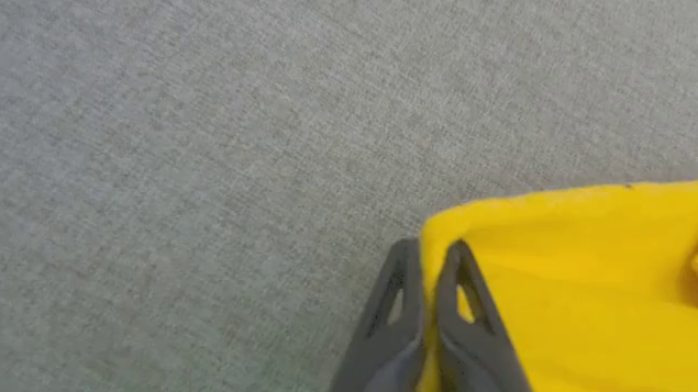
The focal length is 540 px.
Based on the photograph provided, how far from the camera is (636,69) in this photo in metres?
0.208

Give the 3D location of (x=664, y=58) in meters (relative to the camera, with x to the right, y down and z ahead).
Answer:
(0.132, -0.058, 0.215)

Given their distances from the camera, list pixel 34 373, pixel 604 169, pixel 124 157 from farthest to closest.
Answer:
pixel 604 169, pixel 124 157, pixel 34 373

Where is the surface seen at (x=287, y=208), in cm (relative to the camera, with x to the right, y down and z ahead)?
(-1.7, 0.3, 15.2)

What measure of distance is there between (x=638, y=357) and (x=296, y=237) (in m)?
0.102

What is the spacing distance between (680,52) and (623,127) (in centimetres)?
6.0

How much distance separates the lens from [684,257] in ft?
0.547

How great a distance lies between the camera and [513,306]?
0.472 feet

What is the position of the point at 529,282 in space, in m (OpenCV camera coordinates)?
(0.051, 0.024, 0.148)

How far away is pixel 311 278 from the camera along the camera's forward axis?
145 millimetres

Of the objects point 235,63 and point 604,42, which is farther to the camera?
point 604,42

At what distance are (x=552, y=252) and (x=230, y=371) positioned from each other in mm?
96

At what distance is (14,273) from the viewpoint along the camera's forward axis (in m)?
0.132

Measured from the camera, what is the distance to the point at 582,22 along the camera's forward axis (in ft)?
0.692

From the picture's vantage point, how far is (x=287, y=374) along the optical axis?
13.5 cm

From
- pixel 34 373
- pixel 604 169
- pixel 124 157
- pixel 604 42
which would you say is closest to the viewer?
pixel 34 373

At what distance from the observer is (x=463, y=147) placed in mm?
172

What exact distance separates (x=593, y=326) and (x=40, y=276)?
142 mm

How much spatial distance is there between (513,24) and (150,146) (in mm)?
135

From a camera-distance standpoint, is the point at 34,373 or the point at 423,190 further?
the point at 423,190

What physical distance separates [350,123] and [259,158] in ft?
0.097

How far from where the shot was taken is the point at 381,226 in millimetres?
155

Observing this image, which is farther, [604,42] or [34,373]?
[604,42]
